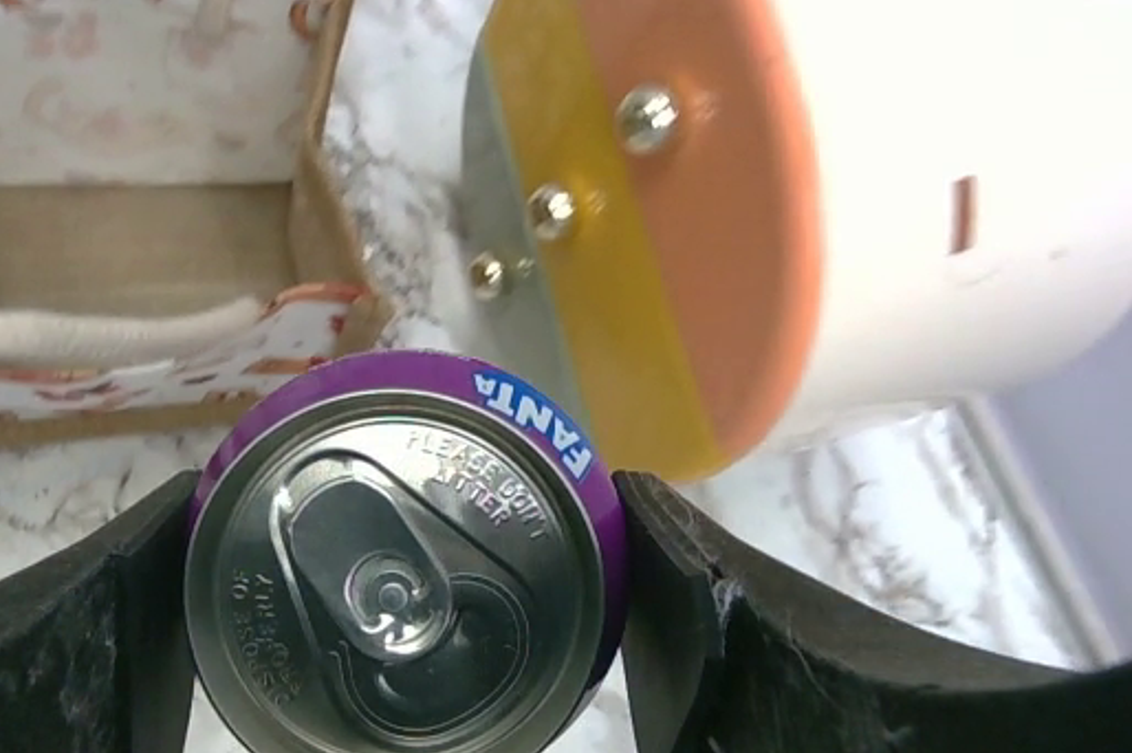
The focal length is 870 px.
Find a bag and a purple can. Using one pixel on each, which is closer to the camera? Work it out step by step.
Bag: at (45, 214), depth ≈ 42.1 cm
Purple can: at (408, 573), depth ≈ 11.0 cm
Depths: 11.0 < 42.1
Answer: purple can
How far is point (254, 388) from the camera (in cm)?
40.2
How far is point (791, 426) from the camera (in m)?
0.28
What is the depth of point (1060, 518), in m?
0.54
